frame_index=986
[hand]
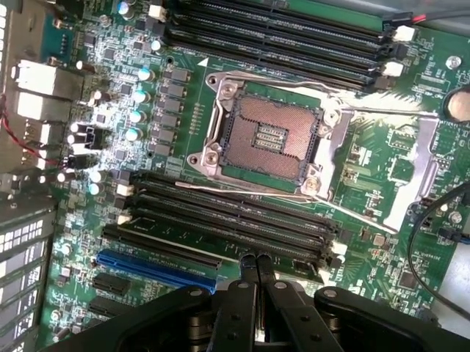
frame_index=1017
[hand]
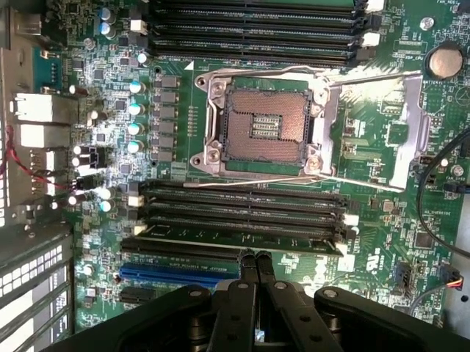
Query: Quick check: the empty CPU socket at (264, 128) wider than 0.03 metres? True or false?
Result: true
